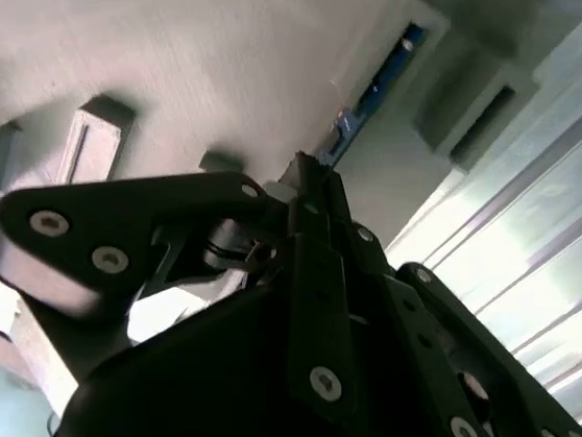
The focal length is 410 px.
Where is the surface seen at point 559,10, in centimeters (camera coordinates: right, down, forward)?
(8.8, -6.8, 13.5)

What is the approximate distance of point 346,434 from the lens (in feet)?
0.22

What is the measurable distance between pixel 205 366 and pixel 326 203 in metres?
0.09

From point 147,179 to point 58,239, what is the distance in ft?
0.10

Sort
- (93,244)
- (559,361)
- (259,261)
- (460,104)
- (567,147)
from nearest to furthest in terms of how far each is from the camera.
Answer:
(93,244), (259,261), (460,104), (567,147), (559,361)

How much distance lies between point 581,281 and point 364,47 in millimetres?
158

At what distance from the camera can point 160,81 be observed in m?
0.15

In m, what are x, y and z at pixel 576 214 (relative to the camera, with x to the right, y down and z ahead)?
(0.125, -0.002, 0.182)

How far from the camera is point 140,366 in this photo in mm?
62

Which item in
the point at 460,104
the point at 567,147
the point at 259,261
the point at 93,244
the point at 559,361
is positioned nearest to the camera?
the point at 93,244

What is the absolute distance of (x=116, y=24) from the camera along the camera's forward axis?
0.453ft

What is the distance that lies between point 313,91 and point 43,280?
0.365 ft

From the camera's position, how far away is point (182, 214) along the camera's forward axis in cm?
9.7

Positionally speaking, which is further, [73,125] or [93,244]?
[73,125]

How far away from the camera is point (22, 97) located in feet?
0.50

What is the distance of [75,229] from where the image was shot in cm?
7.6

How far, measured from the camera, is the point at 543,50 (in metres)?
0.14

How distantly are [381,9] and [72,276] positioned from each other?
12.3 centimetres

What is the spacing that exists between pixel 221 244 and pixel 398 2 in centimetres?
9.5

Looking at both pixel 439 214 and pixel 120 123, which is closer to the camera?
pixel 120 123

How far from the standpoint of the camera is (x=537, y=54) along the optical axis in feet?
0.47

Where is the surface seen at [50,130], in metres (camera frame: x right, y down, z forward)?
(-0.095, -0.035, 0.160)

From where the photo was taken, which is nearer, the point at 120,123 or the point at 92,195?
the point at 92,195
